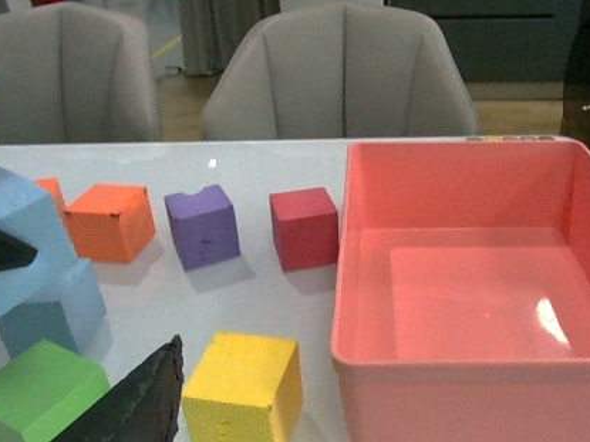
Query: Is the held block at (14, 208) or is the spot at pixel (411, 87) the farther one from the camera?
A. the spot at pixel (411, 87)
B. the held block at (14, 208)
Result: A
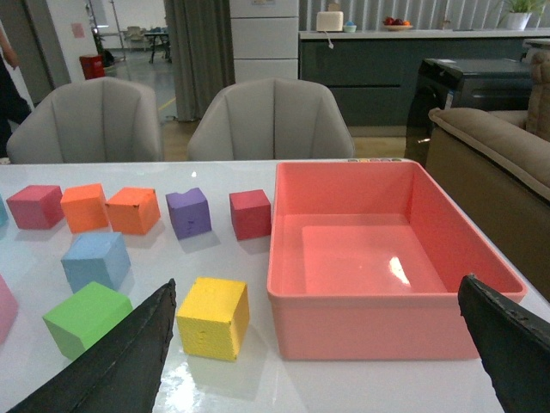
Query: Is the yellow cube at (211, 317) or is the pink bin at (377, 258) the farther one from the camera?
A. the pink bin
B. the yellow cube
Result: A
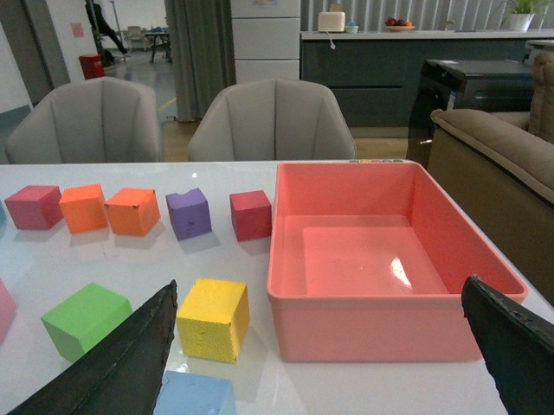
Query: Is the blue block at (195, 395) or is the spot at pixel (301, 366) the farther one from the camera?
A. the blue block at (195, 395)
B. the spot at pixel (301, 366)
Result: B
